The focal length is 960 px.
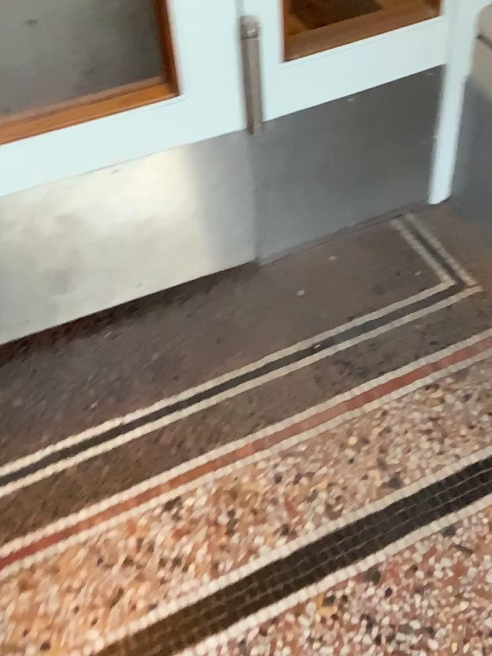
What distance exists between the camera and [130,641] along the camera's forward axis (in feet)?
4.37

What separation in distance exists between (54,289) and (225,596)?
60 cm

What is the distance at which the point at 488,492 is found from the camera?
4.74 ft

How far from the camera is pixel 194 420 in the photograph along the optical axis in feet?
5.14

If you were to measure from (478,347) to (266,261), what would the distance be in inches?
16.6

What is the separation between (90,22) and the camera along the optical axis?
7.79 feet

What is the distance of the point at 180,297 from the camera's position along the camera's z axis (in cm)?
174

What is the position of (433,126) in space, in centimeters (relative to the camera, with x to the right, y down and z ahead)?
(35, -37, 173)

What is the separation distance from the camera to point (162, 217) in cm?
161

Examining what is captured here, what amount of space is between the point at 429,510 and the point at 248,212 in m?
0.61

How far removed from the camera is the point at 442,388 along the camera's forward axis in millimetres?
1574

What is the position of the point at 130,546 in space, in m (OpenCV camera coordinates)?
(-0.17, 0.32, 1.42)

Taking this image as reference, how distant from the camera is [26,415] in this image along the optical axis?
1.59 meters

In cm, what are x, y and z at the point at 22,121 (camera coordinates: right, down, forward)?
(-33, -30, 142)

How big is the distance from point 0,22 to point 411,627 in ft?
5.87

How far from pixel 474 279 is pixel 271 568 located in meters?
0.67

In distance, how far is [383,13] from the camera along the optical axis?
1567mm

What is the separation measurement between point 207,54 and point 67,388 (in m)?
0.60
